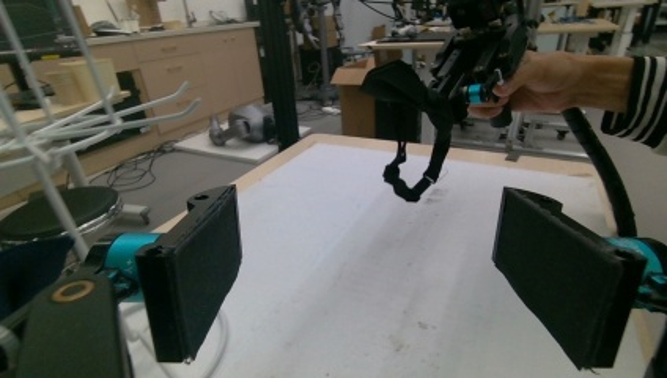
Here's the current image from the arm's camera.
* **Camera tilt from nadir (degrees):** 63°
